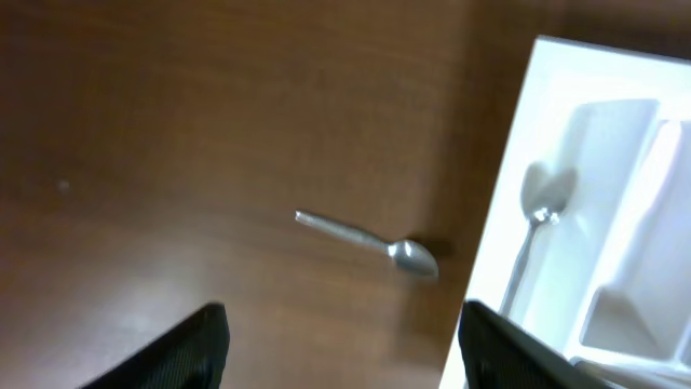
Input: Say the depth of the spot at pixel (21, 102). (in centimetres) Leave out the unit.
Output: 30.5
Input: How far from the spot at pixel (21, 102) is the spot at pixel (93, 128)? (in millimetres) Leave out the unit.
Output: 66
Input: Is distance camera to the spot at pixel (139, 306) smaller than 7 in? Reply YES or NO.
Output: NO
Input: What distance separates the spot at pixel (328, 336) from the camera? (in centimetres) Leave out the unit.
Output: 34.0
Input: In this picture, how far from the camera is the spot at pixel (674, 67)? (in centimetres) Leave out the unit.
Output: 22.5
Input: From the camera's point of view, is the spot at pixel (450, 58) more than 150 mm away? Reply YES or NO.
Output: YES
